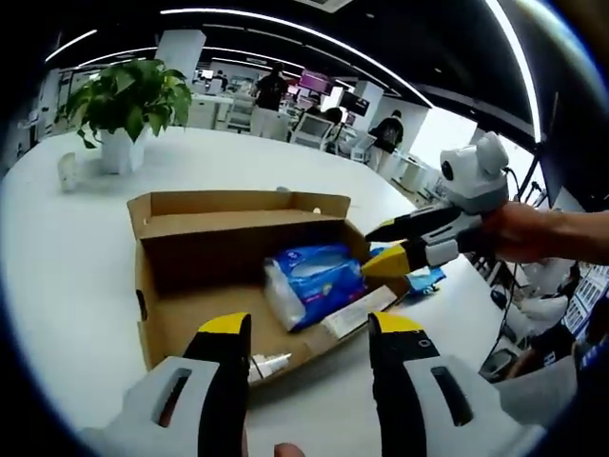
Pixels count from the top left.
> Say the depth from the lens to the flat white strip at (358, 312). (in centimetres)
20.6 cm
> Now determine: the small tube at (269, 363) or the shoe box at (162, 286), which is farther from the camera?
the shoe box
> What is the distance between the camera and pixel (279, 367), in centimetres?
16.3 cm
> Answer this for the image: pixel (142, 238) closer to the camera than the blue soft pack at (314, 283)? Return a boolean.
true
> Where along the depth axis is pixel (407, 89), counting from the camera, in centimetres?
436.1 cm
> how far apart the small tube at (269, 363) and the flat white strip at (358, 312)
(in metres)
0.110 m
